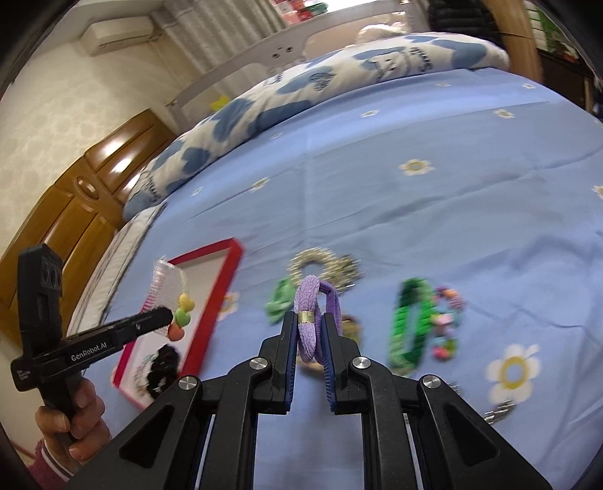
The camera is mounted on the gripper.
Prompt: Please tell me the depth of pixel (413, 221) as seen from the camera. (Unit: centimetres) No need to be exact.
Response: 24

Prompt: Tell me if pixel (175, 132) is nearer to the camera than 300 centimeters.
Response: Yes

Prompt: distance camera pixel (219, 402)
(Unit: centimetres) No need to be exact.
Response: 6

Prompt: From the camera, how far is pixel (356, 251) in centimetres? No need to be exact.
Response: 26

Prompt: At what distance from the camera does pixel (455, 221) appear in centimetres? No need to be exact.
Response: 21

